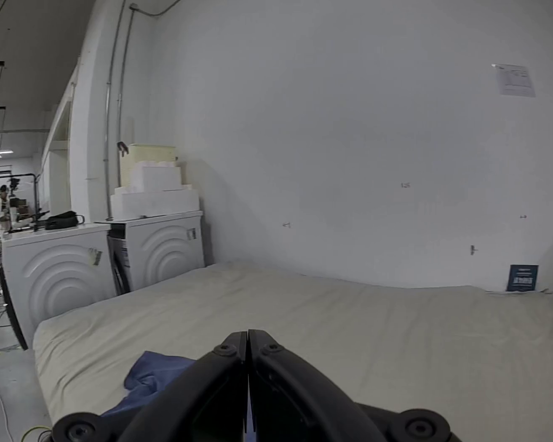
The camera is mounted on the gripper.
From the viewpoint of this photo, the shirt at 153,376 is 17.2 inches away.
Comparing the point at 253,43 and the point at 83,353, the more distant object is the point at 253,43.
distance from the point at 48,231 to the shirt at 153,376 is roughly 38.8 inches
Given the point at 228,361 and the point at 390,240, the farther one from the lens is the point at 390,240.
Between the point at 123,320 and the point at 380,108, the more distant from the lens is the point at 380,108.
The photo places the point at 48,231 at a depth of 32.4 inches.
